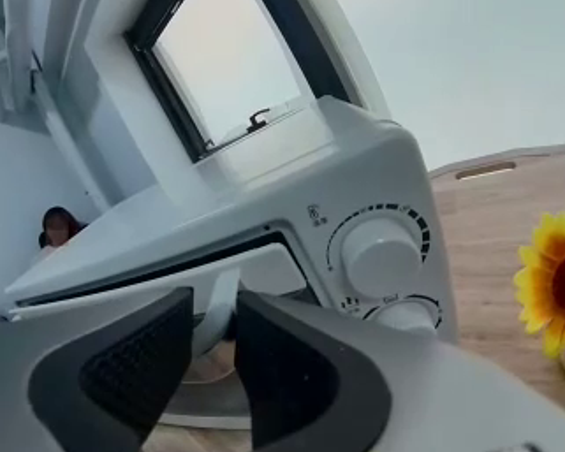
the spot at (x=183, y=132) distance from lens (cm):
130.5
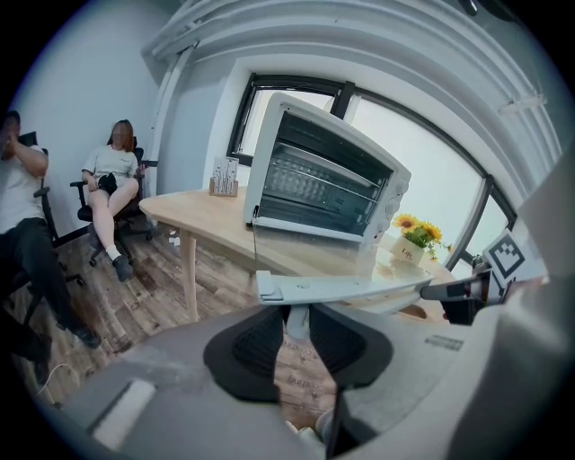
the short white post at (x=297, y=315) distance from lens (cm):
9.8
